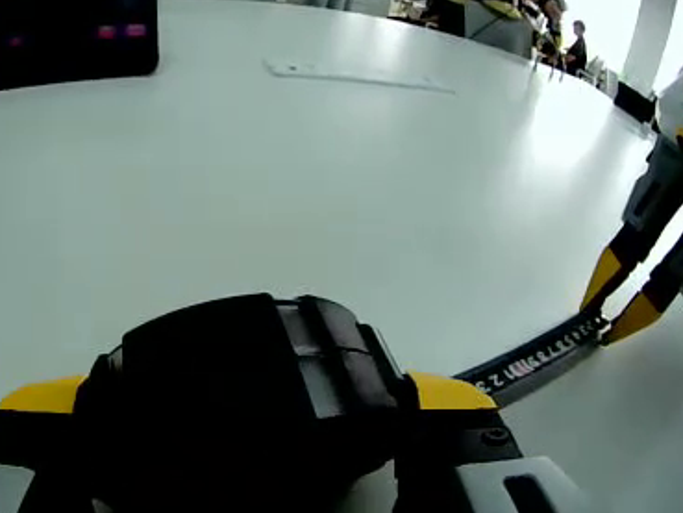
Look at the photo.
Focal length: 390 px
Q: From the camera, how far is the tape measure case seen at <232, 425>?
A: 6.6 centimeters
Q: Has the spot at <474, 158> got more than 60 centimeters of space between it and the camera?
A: Nope
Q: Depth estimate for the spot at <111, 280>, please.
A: 16.9 centimeters
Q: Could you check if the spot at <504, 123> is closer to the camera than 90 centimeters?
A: Yep
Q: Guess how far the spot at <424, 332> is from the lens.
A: 20.4 centimeters
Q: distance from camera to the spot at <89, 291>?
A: 16.0 centimeters
